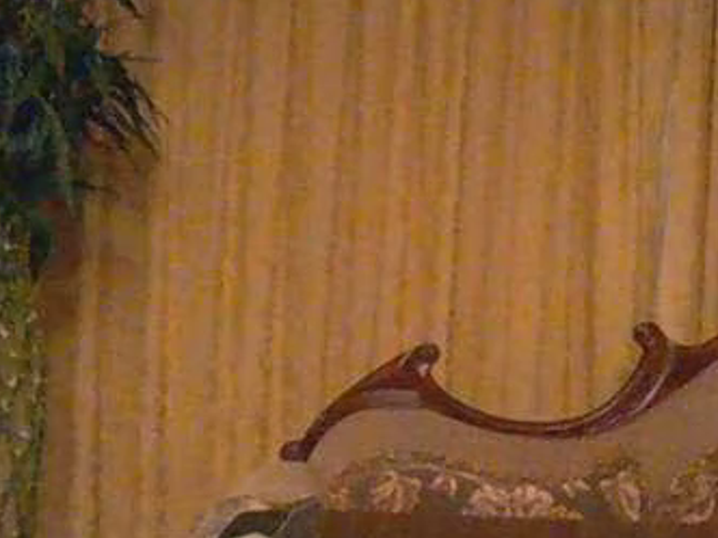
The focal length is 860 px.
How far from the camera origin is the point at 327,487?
1.92 meters

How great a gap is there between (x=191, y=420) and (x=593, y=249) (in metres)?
1.34

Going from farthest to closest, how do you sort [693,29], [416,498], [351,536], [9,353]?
[693,29], [9,353], [416,498], [351,536]

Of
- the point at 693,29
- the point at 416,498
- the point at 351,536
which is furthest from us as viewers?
the point at 693,29

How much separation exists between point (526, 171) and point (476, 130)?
19.7 centimetres

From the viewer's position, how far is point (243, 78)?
2.67 meters

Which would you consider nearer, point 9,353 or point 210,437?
point 9,353

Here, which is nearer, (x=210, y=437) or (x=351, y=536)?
(x=351, y=536)

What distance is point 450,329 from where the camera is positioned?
262.4cm

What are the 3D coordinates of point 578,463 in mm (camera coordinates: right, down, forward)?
(511, 455, 1921)

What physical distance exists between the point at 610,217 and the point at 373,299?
776 millimetres

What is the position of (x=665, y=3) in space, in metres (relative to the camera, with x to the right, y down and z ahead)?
(0.945, -0.827, 2.566)

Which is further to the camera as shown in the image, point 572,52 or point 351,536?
point 572,52

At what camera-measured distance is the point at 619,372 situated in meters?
2.53

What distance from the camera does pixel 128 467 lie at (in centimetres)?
268.7

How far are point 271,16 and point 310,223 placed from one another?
632mm

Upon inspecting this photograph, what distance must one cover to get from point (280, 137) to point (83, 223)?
2.076 ft

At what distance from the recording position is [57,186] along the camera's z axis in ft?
6.58

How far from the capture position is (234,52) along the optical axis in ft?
8.75

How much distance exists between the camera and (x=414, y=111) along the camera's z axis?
2.62m

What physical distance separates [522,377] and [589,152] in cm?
72.9

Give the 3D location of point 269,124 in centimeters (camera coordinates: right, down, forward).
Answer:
(-26.2, -43.5, 265.9)

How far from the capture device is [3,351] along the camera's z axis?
6.760ft
